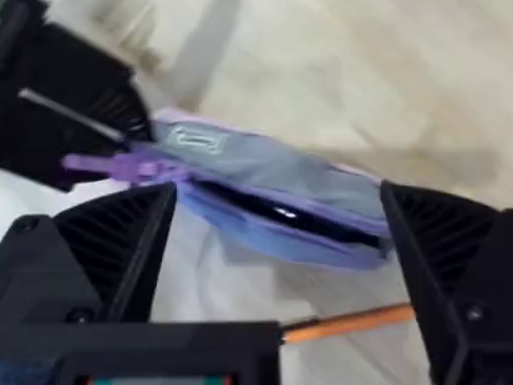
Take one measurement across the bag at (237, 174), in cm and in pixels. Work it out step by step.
Real size ≈ 7.7 cm
Edges: (218, 227), (253, 133)
Apparent size = √((253 - 218)² + (227 - 133)²) = 100 px
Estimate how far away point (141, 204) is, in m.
0.162
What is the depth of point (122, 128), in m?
0.298
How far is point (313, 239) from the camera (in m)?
0.309
